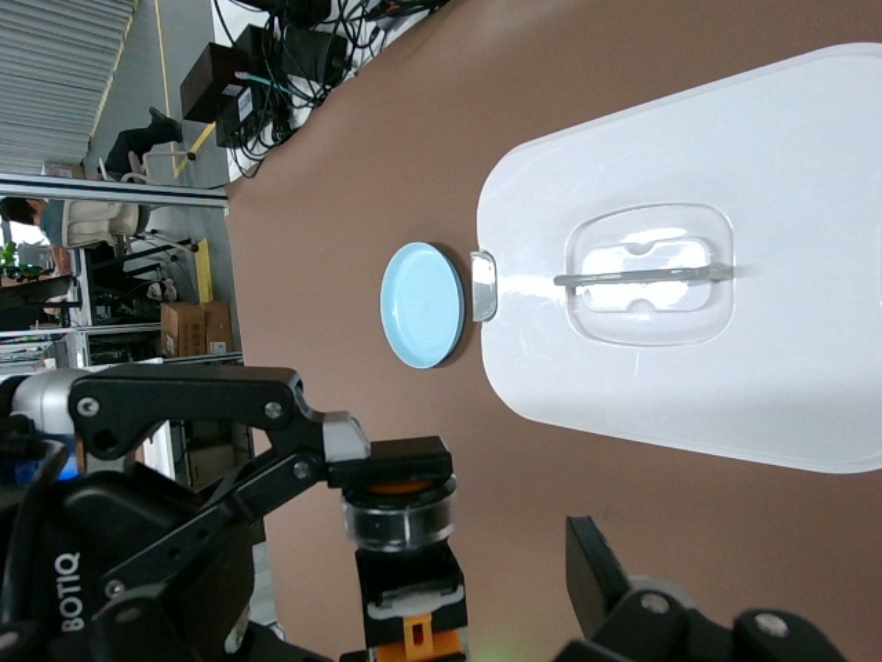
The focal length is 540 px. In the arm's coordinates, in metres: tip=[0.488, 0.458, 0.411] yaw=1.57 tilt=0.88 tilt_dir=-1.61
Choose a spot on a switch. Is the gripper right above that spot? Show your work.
Switch: at (403, 557)
Going straight down, the gripper lands at: (747, 401)
Offset right in the picture ≈ 0.031 m (measured in the arm's xy plane; from this camera angle, the point appears left of the landing spot)
Offset up in the picture ≈ 0.011 m (measured in the arm's xy plane; from this camera angle, the point appears below the landing spot)
Picture right, in the arm's axes = (cos(yaw), sin(yaw)) = (cos(1.57), sin(1.57)) = (0.001, 1.000)
Picture up, in the arm's axes = (-sin(yaw), cos(yaw)) = (-1.000, 0.001)
Move = offset right × picture right + offset up × picture up = 0.031 × (0.001, 1.000) + 0.011 × (-1.000, 0.001) = (-0.011, 0.031) m
Target = tip + move = (0.488, 0.458) + (-0.011, 0.031) = (0.477, 0.489) m
Length of the move = √((-0.011)² + 0.031²) = 0.033 m
Lined up (within 0.02 m)? 0.033 ≥ 0.02, so no
